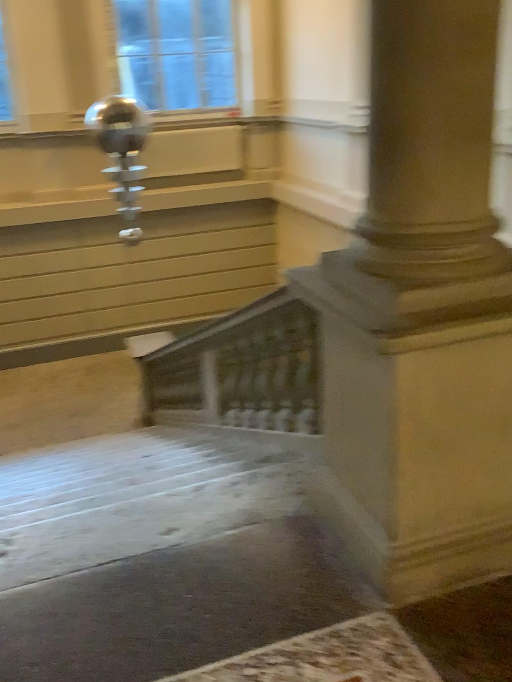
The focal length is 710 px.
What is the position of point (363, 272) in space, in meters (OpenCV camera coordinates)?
(0.30, -0.19, 2.01)

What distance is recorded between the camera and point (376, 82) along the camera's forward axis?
183 cm

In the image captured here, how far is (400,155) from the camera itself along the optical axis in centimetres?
190

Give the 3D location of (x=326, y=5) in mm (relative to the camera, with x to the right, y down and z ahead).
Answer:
(197, -931, 1921)

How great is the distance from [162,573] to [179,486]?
61 cm

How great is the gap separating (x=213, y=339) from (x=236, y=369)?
21cm

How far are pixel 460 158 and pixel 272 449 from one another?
189cm

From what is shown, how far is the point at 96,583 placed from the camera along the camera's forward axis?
2.31 metres

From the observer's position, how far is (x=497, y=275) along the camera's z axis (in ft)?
6.66

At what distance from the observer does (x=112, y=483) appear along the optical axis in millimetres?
3352

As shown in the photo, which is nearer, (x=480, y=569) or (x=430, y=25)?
(x=430, y=25)

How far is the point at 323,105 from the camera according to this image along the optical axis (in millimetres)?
2031

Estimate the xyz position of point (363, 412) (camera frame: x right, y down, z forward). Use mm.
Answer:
(313, 209, 2092)

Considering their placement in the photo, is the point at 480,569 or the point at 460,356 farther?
the point at 480,569

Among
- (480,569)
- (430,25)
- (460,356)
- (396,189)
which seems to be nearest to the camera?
(430,25)

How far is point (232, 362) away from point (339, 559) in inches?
72.1

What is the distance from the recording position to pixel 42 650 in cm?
205

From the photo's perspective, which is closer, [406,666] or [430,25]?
[430,25]

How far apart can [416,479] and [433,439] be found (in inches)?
5.3

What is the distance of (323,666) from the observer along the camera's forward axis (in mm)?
1981

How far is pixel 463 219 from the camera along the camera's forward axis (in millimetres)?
2000

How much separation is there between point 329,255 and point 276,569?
1.03 meters

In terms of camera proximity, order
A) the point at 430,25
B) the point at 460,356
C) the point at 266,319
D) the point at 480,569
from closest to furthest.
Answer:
the point at 430,25 < the point at 460,356 < the point at 480,569 < the point at 266,319
